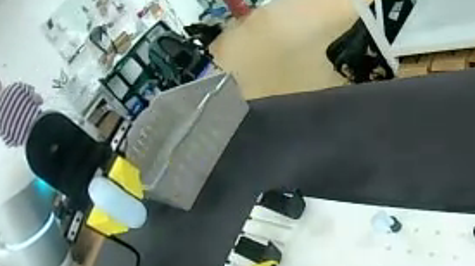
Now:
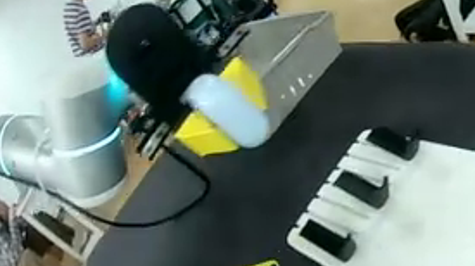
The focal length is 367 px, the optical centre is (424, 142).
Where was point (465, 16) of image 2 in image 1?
[392, 40]
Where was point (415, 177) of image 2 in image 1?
[303, 235]
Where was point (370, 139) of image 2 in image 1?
[263, 201]
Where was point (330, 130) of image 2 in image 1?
[236, 194]
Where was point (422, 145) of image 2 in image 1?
[309, 203]
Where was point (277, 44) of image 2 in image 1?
[188, 113]
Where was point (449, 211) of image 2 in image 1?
out of view
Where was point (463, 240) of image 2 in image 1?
out of view
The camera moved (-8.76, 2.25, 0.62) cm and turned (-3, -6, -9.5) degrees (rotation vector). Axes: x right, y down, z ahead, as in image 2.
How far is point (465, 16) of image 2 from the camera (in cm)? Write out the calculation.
Match in image 1: (392, 40)
Lens distortion: too large to triangulate
Depth by eye ≈ 176.0 cm
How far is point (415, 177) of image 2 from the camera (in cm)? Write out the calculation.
Match in image 1: (303, 235)
Lens distortion: too large to triangulate
Depth by eye ≈ 35.2 cm
